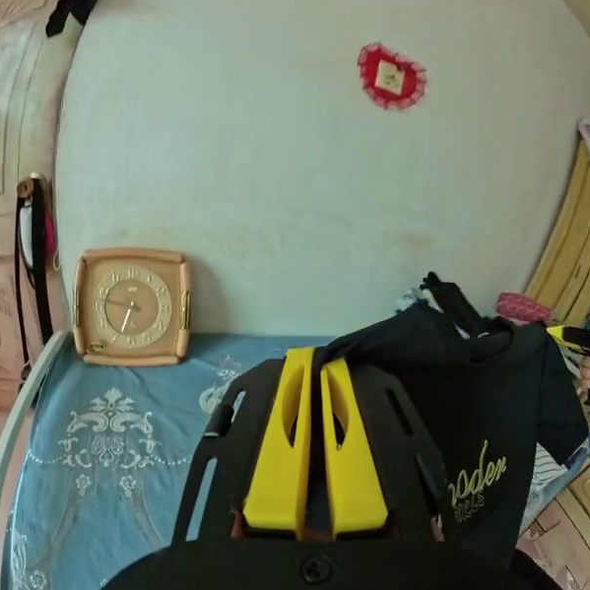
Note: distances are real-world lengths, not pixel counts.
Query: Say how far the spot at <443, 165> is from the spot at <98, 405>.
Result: 176 cm.
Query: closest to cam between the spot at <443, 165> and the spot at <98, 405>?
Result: The spot at <98, 405>.
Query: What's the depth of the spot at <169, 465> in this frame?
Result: 63 cm.
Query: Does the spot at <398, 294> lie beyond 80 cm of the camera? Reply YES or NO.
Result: YES.
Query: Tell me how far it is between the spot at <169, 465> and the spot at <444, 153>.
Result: 168 cm.
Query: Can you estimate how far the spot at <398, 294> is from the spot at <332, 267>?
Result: 43 cm.
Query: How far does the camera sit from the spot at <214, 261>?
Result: 111 cm.
